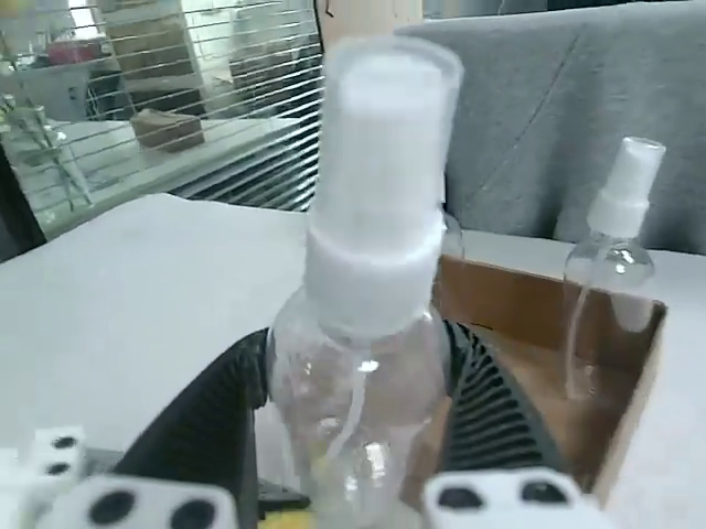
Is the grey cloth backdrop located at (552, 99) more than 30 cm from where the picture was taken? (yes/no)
Yes.
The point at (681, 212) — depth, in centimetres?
43.6 cm.
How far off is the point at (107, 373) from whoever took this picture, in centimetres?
38.1 cm.
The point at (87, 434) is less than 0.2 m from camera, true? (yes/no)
No.
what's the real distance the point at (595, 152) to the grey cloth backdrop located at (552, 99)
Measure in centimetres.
6.1 cm.
